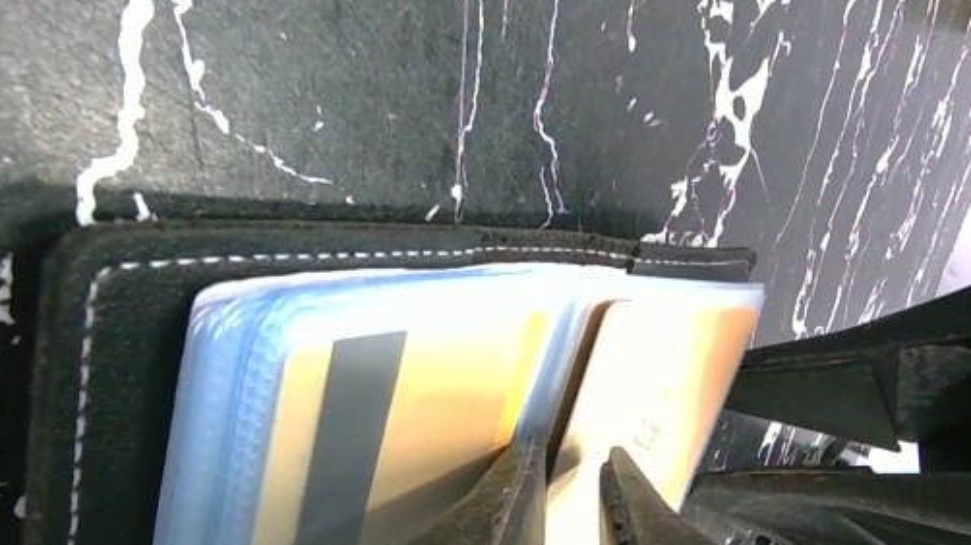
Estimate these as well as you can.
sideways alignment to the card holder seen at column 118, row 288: 2 in left
